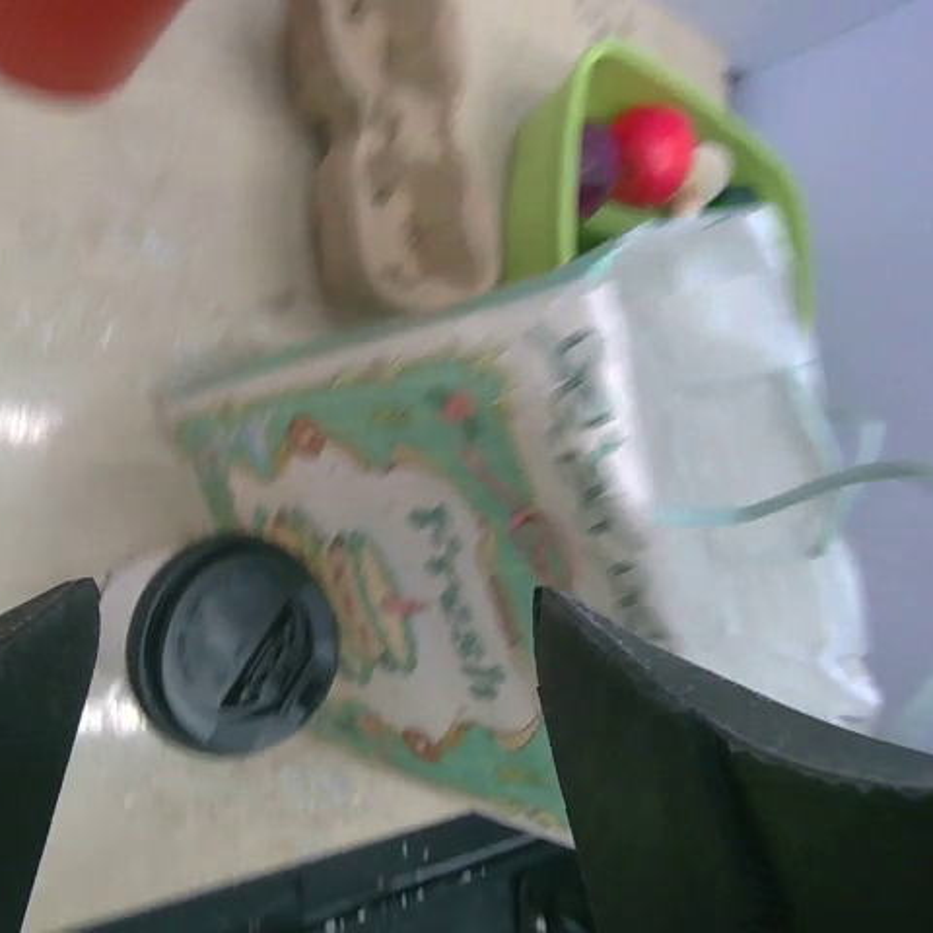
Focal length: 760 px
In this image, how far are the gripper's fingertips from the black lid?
16 centimetres
